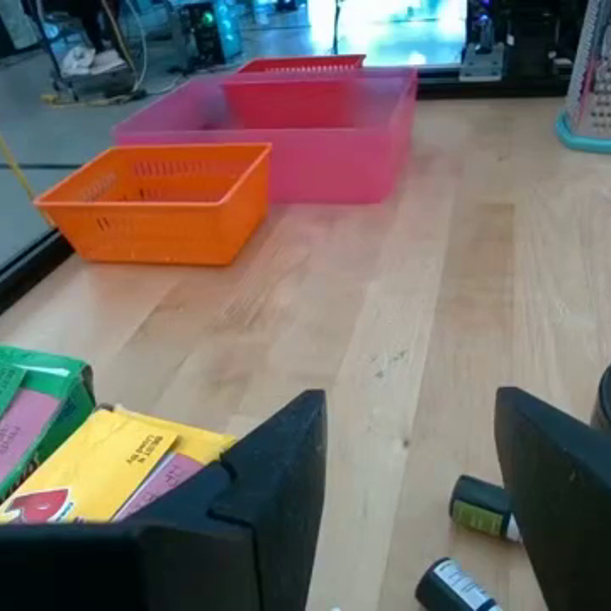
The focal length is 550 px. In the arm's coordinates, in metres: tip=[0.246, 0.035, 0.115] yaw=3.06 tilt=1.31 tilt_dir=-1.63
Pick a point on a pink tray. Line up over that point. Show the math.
Pink tray: at (336, 162)
Where the gripper would land: below the picture
Gap right in the picture ≈ -0.034 m
Gap up in the picture ≈ 0.356 m
Picture right, in the arm's axes = (cos(yaw), sin(yaw)) = (cos(3.06), sin(3.06)) = (-0.997, 0.082)
Picture up, in the arm's axes = (-sin(yaw), cos(yaw)) = (-0.082, -0.997)
Move = gap right × picture right + gap up × picture up = -0.034 × (-0.997, 0.082) + 0.356 × (-0.082, -0.997) = (0.005, -0.358) m
Target = tip + move = (0.246, 0.035) + (0.005, -0.358) = (0.251, -0.323) m
Length of the move = √(0.005² + (-0.358)²) = 0.358 m
Already lined up (within 0.02 m)? 0.358 ≥ 0.02, so no
